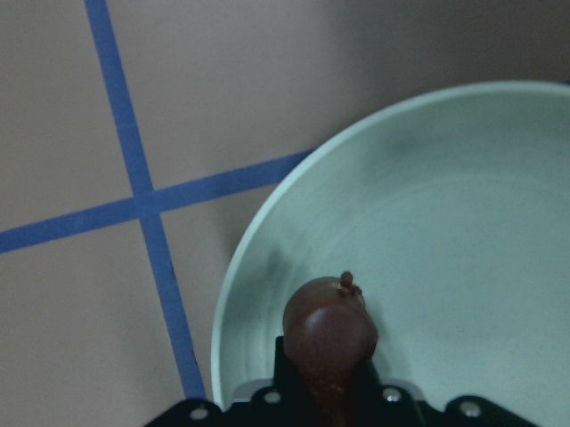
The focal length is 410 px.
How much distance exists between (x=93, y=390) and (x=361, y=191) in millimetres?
153

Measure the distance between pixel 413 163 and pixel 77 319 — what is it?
16.4 cm

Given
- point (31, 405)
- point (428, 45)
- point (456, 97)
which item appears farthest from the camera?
point (31, 405)

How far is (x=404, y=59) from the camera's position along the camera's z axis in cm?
16.1

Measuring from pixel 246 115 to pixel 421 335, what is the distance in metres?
0.115

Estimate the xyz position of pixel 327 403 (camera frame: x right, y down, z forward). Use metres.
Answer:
(0.012, 0.061, 0.132)

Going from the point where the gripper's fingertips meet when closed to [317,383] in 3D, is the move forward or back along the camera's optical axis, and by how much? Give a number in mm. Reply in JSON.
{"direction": "back", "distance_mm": 28}

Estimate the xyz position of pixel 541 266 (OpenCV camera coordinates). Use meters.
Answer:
(0.096, 0.020, 0.156)

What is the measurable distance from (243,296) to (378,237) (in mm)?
58

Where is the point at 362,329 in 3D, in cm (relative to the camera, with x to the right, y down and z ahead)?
(2.4, 3.8, 13.4)

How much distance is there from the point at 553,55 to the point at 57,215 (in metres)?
0.216

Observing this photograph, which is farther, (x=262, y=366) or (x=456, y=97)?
(x=262, y=366)

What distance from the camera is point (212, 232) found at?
0.582 ft

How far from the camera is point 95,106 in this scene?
18.0 cm

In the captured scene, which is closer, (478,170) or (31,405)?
(478,170)

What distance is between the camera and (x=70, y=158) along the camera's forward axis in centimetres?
18.4

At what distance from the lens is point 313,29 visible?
0.540 feet

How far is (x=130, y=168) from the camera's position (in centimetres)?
18.1

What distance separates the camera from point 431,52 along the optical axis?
0.523 feet

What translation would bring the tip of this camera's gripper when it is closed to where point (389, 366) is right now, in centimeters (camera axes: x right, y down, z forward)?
(2.9, 0.4, 0.7)

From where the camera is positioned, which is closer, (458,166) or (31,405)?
(458,166)

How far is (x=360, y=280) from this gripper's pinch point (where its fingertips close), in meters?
0.036

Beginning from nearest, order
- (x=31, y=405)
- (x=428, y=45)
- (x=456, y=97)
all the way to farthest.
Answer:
1. (x=456, y=97)
2. (x=428, y=45)
3. (x=31, y=405)

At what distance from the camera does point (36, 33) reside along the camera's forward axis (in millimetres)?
181

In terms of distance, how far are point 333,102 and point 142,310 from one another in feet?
0.404

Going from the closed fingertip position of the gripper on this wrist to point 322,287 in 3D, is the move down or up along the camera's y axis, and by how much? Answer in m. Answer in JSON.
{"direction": "up", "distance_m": 0.032}

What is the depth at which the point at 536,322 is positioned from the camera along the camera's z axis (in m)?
0.158
